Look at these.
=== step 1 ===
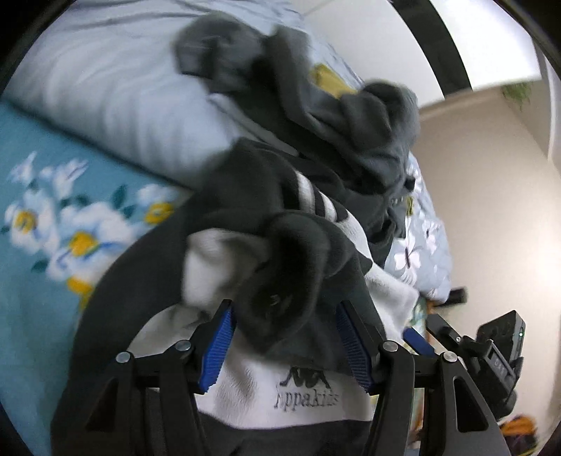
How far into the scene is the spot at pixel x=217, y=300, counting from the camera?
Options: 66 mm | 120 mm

120 mm

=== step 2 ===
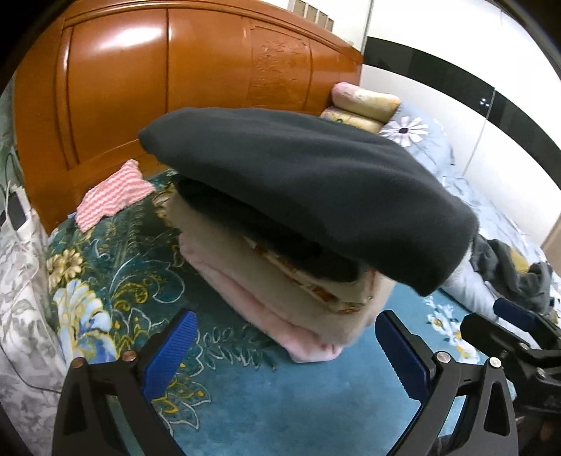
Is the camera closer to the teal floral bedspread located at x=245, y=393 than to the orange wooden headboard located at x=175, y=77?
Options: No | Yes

Yes

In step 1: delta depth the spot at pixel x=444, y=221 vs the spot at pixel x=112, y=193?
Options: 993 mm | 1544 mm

1544 mm

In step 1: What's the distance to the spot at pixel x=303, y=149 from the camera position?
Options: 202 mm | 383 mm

202 mm

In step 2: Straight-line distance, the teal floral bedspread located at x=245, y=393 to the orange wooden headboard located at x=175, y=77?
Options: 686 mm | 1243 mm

686 mm

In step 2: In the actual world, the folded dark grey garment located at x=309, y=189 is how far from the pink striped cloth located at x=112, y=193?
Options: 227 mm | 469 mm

469 mm

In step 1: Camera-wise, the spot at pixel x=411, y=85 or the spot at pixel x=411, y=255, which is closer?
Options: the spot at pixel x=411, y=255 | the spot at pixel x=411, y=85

the spot at pixel x=411, y=255

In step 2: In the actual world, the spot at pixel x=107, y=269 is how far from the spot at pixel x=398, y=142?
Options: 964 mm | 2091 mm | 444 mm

964 mm

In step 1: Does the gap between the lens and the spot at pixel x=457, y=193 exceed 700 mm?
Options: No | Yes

Yes

